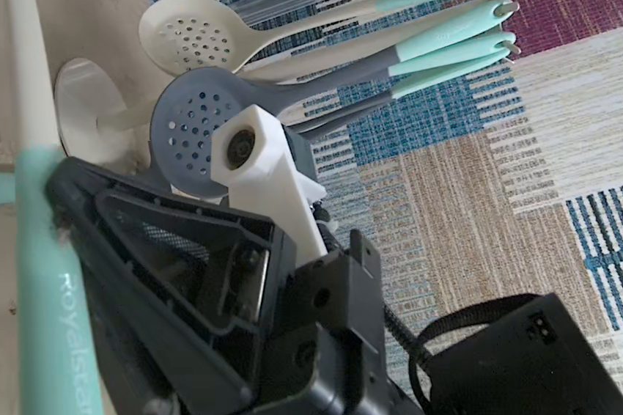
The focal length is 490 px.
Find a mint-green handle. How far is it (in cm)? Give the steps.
Pixel: (443, 73)
Edge pixels: (392, 91), (509, 49)
Size in the image = sqrt((509 - 392)^2 + (91 - 49)^2) = 124 px
Real size ≈ 10.6 cm
Depth = focal length * real size / size in the image = 490 * 10.6 / 124 = 41.9 cm
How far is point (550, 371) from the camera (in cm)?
17.8
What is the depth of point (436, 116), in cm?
73.2
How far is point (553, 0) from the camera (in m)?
0.724
